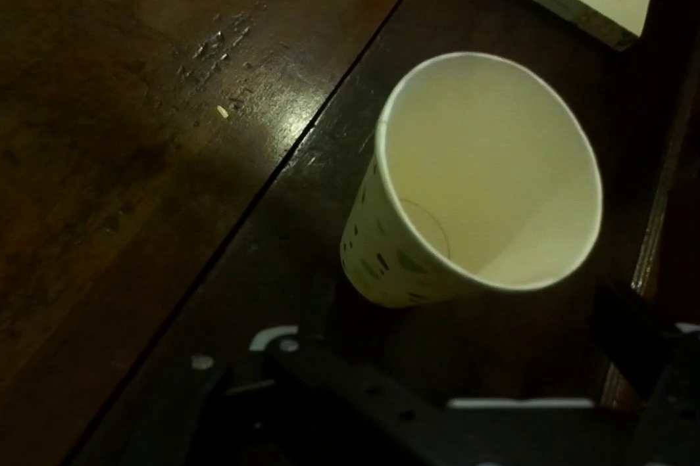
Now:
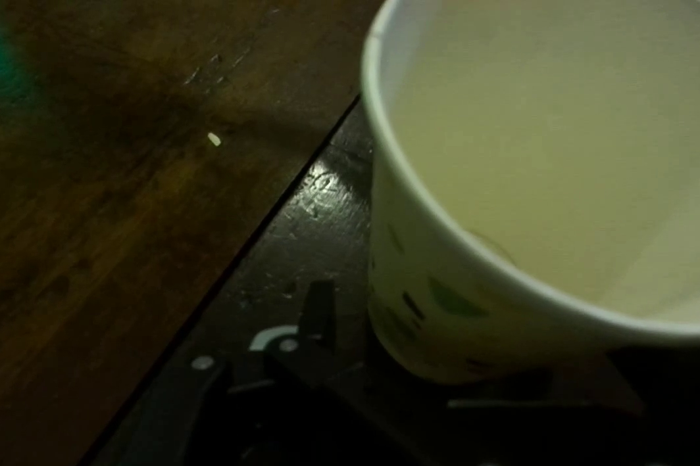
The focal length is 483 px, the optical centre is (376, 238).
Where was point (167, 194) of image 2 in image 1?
[188, 155]
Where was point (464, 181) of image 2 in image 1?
[416, 173]
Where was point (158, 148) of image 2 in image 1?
[177, 115]
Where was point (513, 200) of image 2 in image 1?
[447, 188]
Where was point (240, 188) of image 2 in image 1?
[246, 155]
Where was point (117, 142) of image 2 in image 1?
[142, 106]
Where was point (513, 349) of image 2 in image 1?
[440, 288]
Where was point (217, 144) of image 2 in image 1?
[225, 116]
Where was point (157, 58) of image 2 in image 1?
[167, 29]
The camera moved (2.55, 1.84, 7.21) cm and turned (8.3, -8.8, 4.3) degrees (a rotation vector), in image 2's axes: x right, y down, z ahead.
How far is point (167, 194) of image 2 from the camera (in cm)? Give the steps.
In image 1: (188, 155)
Lens distortion: small
Without the rotation = (188, 155) rotated by (-8.3, 8.8, -4.3) degrees = (268, 239)
Disparity in x = 268 - 167 = 101 px
Pixels from centre = 268 - 376 = -108 px
Depth = (focal length × move right - pixels from centre × move ahead) / disparity = (483 × 2.55 - (-108) × 7.21) / 101 = (1231.65 - (-778.68)) / 101 = 2010.33 / 101 = 19.9 cm
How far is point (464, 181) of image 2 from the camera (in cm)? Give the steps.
In image 1: (416, 173)
Lens distortion: small
Without the rotation = (416, 173) rotated by (-8.3, 8.8, -4.3) degrees = (489, 237)
Disparity in y = 237 - 181 = 56 px
Pixels from centre = 237 - 238 = -1 px
Depth = (focal length × move down - pixels from centre × move ahead) / disparity = (483 × 1.84 - (-1) × 7.21) / 56 = (888.72 - (-7.21)) / 56 = 895.93 / 56 = 16.0 cm
